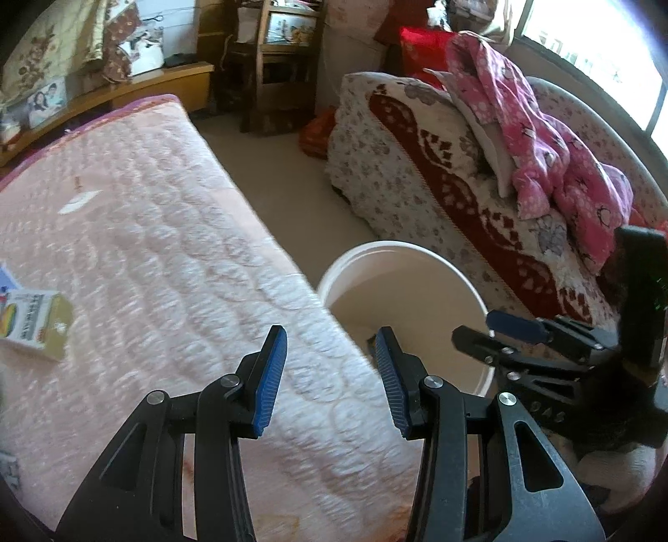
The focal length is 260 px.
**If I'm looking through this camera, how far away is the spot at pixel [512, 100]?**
Approx. 15.3 in

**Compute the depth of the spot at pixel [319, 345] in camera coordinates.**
Approx. 6.7 in

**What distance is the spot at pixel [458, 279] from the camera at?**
Approx. 14.2 in

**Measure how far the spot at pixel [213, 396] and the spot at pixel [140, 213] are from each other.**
Approx. 9.0 in

